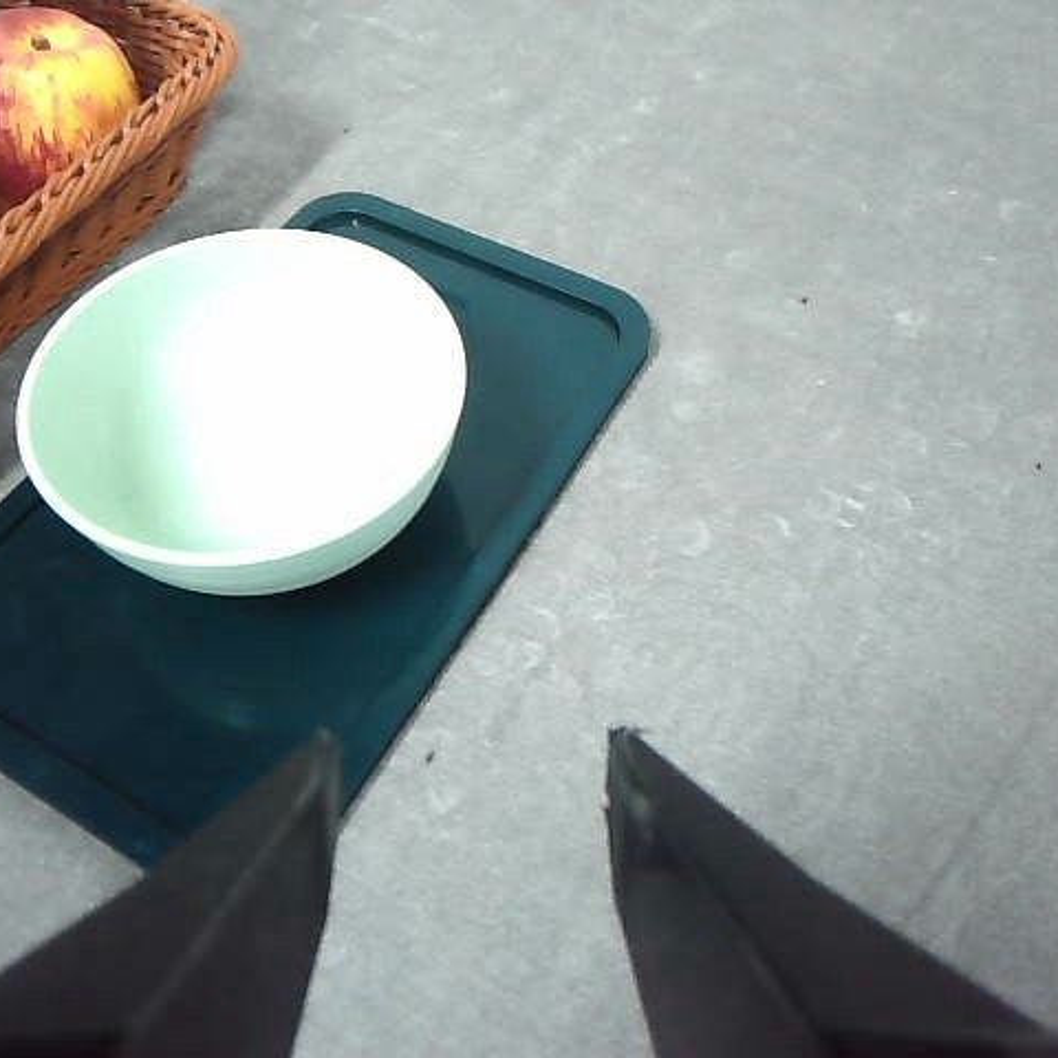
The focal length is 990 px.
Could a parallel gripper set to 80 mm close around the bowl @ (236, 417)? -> No.
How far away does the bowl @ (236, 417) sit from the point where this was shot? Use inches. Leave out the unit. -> 13.8
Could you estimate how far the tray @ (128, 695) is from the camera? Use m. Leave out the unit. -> 0.309
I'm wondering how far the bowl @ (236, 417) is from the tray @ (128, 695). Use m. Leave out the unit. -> 0.102
